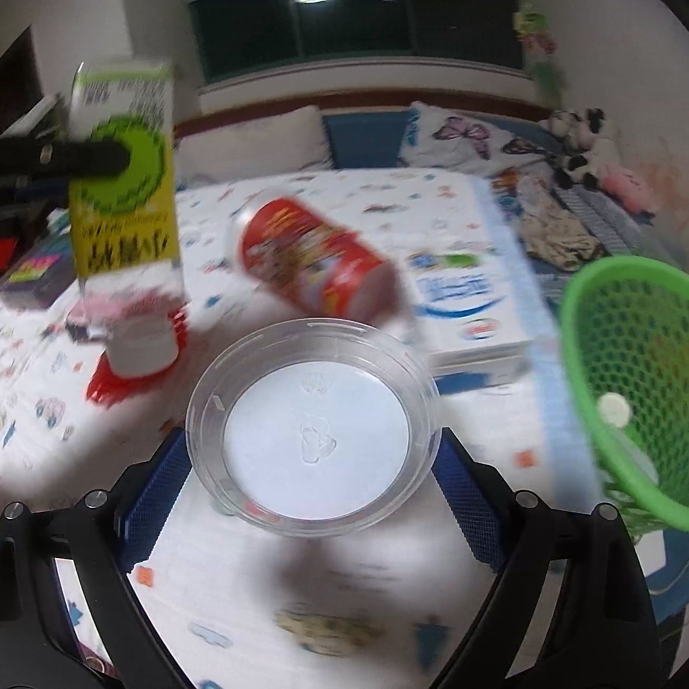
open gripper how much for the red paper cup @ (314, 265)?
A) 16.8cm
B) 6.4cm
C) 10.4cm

B

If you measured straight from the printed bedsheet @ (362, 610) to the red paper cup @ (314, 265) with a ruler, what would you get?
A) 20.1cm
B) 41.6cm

A

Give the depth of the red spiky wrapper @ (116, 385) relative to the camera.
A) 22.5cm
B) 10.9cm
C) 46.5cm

A

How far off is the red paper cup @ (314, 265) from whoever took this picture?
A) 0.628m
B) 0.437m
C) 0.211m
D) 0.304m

C

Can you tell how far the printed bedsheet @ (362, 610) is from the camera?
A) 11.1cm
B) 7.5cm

A

